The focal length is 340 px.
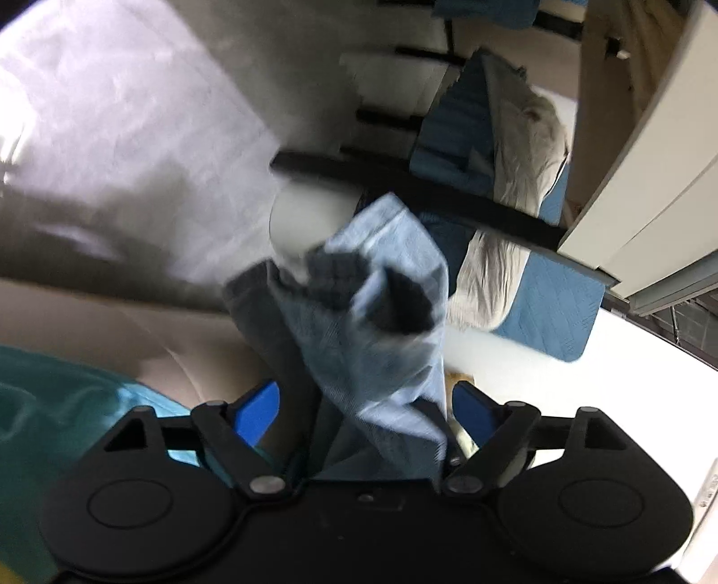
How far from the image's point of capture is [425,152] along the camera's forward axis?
2.429 feet

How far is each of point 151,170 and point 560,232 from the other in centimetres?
61.2

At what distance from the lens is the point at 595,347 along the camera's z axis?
38.64 inches

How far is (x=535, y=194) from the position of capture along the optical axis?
63.3 cm

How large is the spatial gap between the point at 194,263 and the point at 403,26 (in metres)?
0.92

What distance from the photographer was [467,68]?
26.84 inches

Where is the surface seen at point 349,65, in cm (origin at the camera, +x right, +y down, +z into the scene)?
(-4.6, -59.4, 66.1)

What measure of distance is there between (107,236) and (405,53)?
930mm

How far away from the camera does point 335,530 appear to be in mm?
49

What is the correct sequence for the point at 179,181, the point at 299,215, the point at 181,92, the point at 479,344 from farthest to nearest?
the point at 479,344 → the point at 299,215 → the point at 179,181 → the point at 181,92

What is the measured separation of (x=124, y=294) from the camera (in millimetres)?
418

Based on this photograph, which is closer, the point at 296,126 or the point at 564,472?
the point at 564,472

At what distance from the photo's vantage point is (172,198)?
438 millimetres

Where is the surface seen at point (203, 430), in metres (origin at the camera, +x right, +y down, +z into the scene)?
(-0.045, 0.033, 0.079)

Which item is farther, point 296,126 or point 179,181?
point 296,126

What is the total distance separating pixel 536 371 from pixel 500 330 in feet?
0.69

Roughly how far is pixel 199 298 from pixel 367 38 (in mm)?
756

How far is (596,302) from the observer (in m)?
0.93

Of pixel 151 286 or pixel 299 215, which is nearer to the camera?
pixel 151 286

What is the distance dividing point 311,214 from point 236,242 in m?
0.16

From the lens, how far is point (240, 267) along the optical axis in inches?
25.94

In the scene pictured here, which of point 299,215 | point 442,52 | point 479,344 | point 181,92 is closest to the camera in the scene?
point 181,92

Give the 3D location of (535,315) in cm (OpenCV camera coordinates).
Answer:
(53.3, 2.4, 97.4)
